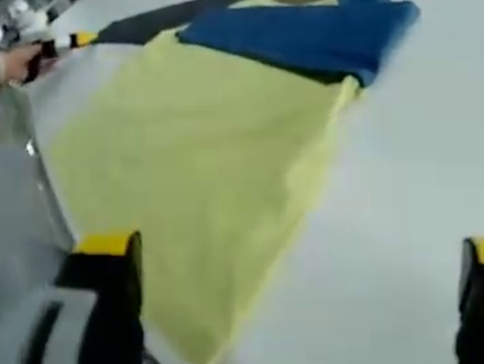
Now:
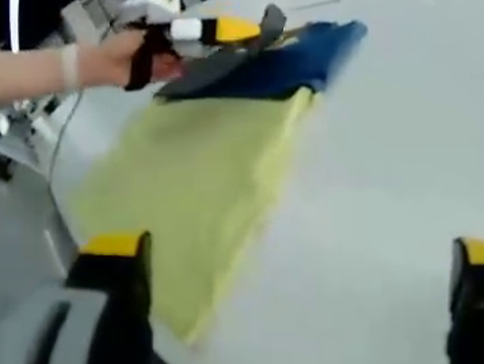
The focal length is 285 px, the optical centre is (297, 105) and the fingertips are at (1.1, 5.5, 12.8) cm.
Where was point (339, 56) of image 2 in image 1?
[392, 39]
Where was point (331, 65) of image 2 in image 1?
[384, 50]
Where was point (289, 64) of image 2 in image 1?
[338, 41]
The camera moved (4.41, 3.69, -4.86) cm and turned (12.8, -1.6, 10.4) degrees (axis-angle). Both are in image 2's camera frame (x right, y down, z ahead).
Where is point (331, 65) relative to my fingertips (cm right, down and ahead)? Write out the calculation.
Same point in image 1: (384, 50)
Lens distortion: small
Without the rotation = (384, 50) rotated by (-12.8, 1.6, -10.4) degrees = (385, 99)
Parallax in x = 385 - 331 = 54 px
Pixels from centre = 385 - 297 = 88 px
Depth = (focal length * move right - pixels from centre * move ahead) / parallax = (285 * 4.41 - 88 * (-4.86)) / 54 = (1256.85 - (-427.68)) / 54 = 1684.53 / 54 = 31.2 cm
Right of the camera = (x - centre x) * depth / focal length = (331 - 297) * 31.2 / 285 = 3.7 cm
Down from the camera = (y - centre y) * depth / focal length = (65 - 105) * 31.2 / 285 = -4.4 cm
From the fingertips = (right, down, depth) - fingertips = (3.7, -4.4, 31.2) - (1.1, 5.5, 12.8) = (2.6, -9.9, 18.4) cm
Between the fingers? no
